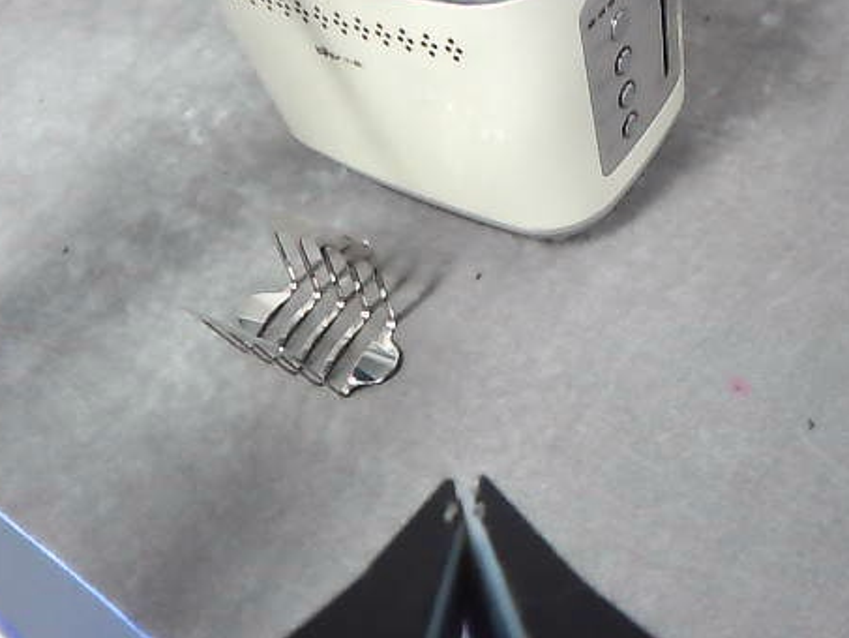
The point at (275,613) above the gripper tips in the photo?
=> no
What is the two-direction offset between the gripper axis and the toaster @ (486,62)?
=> 0.8cm right, 5.0cm up
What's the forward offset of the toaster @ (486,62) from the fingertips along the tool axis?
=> 27.9cm
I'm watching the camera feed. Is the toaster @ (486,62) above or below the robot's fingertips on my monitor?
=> above
